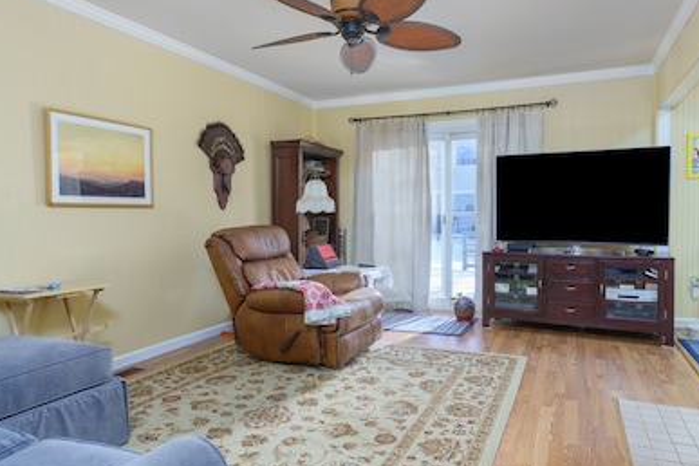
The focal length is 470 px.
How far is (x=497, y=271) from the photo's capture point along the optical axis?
4.20m

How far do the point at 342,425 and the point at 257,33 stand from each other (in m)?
2.81

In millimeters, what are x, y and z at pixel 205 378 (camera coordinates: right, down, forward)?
(-895, 926, 3103)

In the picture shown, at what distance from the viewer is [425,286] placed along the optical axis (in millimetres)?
4967

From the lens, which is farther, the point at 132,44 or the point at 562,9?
the point at 132,44

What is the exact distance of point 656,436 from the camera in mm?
2061

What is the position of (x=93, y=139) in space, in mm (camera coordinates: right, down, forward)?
(-1671, -621, 3278)

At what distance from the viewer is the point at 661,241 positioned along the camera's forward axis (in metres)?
3.59

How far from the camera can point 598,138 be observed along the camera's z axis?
13.8ft

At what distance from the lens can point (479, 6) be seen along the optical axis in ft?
9.80

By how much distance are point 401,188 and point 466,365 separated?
2376 mm

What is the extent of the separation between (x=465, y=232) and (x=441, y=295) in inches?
29.6

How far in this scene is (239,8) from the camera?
10.3 ft

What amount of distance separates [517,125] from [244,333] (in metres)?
3.16

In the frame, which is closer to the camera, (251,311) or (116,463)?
(116,463)

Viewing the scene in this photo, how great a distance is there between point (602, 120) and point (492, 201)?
1.27 metres

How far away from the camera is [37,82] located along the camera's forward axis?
2998 millimetres

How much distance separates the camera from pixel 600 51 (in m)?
3.67

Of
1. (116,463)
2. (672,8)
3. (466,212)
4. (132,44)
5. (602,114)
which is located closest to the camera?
(116,463)

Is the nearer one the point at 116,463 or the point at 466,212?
the point at 116,463

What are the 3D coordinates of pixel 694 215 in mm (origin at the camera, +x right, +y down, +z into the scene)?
(3115, -154, 3897)

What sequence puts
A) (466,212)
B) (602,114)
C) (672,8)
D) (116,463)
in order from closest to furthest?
1. (116,463)
2. (672,8)
3. (602,114)
4. (466,212)

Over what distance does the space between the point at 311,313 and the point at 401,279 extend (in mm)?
2189
